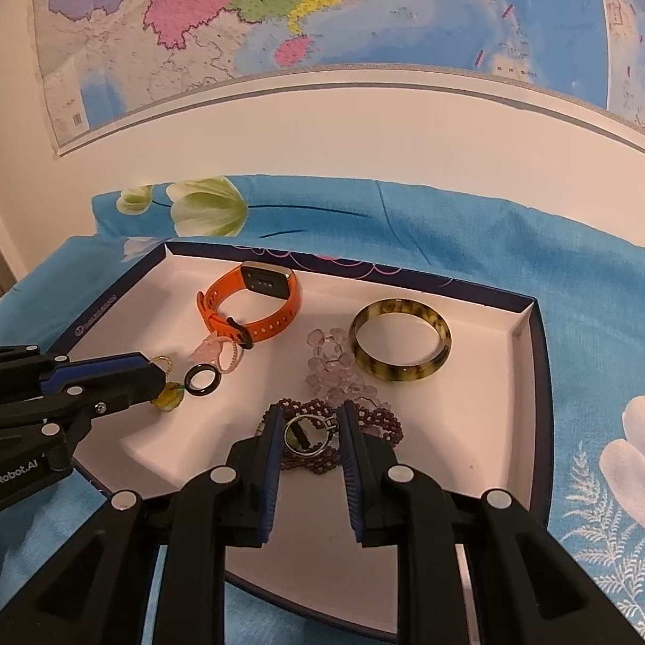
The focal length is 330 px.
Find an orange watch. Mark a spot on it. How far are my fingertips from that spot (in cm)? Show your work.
Where the fingertips would meet: pixel (310, 423), depth ≈ 12.9 cm
Orange watch: pixel (267, 279), depth ≈ 22.3 cm
Ahead = object depth - fingertip depth = 22.3 - 12.9 = 9.4 cm
Right of the fingertips ≈ -3.0 cm
Down from the fingertips ≈ -7.4 cm
Total distance = √(ahead² + right² + down²) = √(9.4² + (-3.0)² + (-7.4)²) = 12.3 cm
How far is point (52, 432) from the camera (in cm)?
7.9
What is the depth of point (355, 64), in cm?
20.2
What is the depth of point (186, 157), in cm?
33.2
